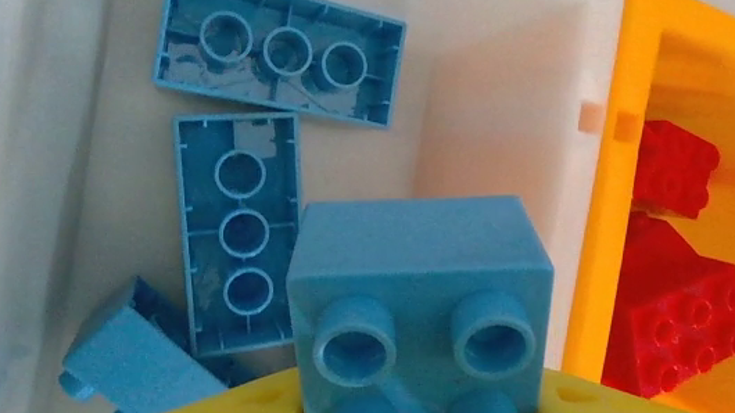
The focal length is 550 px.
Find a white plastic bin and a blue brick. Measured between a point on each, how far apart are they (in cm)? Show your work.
White plastic bin: pixel (511, 13), depth ≈ 12.7 cm
Blue brick: pixel (420, 297), depth ≈ 6.6 cm
Difference across the image ≈ 5.8 cm
Depth difference = 12.7 - 6.6 = 6.1 cm
Distance = √(difference across the image² + depth difference²) = √(5.8² + 6.1²) = 8.4 cm
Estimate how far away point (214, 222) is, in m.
0.143
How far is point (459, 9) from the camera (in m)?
0.133
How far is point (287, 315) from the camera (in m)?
0.152
